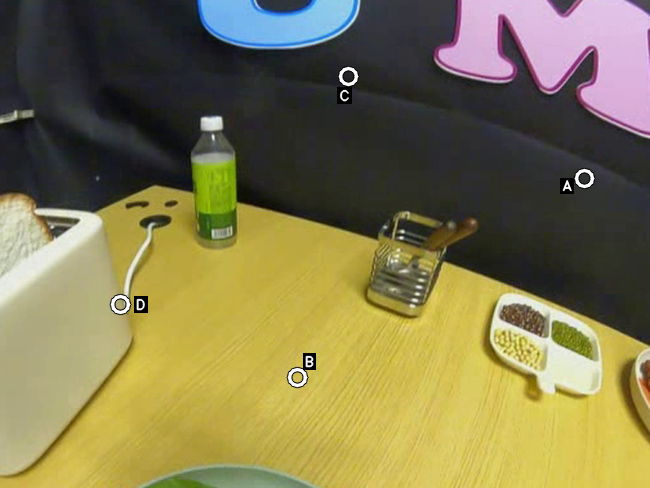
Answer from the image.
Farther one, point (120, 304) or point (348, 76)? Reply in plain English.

Of point (120, 304) and point (348, 76), the one farther from the camera is point (348, 76).

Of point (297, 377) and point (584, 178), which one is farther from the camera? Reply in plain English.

Comparing how far point (584, 178) and point (297, 377) are from the camera, the farther is point (584, 178).

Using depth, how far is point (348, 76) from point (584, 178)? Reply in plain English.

The straight-line distance between point (348, 76) and point (584, 178) is 386 mm.

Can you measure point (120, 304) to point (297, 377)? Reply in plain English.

From point (120, 304) to point (297, 377) it is 191 mm.

